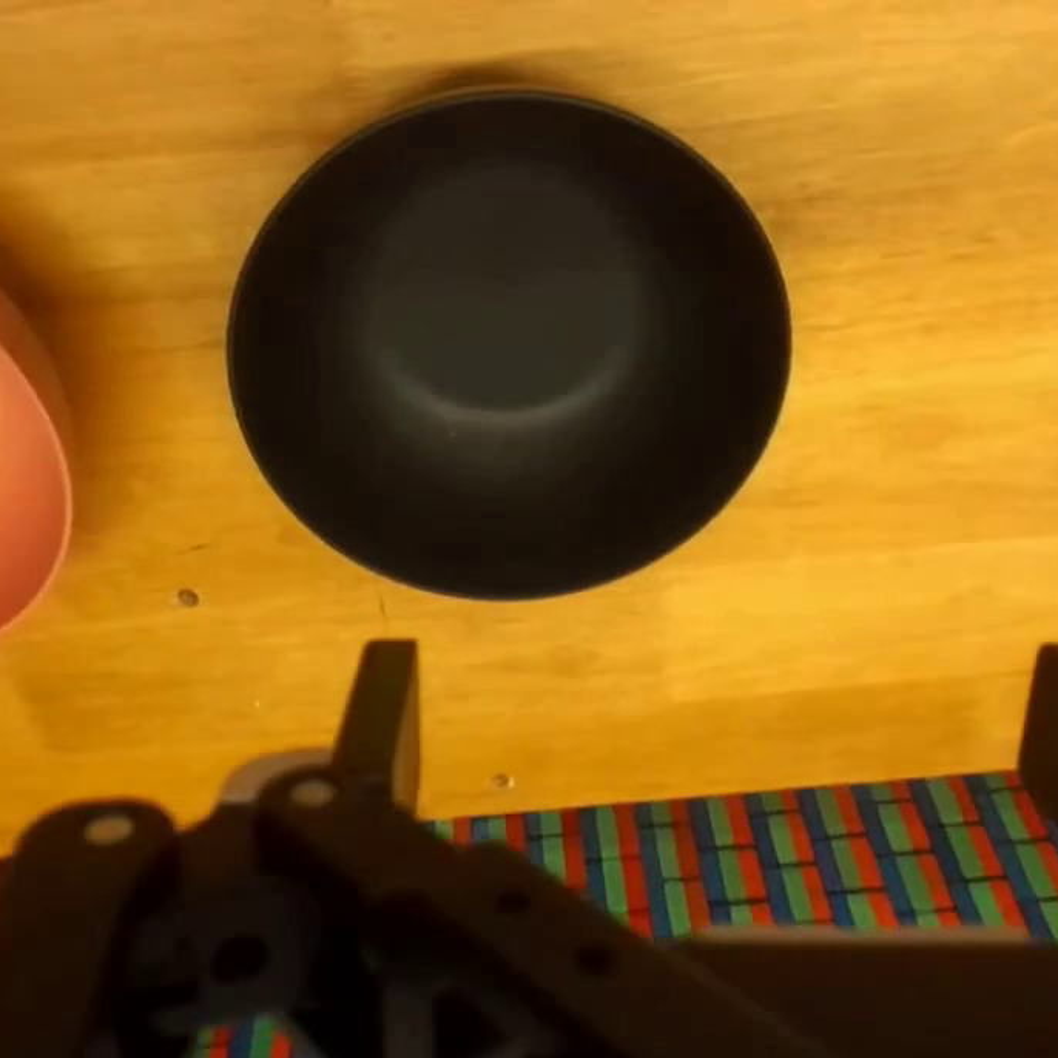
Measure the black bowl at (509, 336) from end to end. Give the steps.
Actual size ~ 17.1 cm
Edges: (229, 344), (788, 344)
Size in pixels = 788 - 229 = 559 px
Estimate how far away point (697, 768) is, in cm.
55.3
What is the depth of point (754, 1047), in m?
0.072
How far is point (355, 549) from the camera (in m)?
0.381
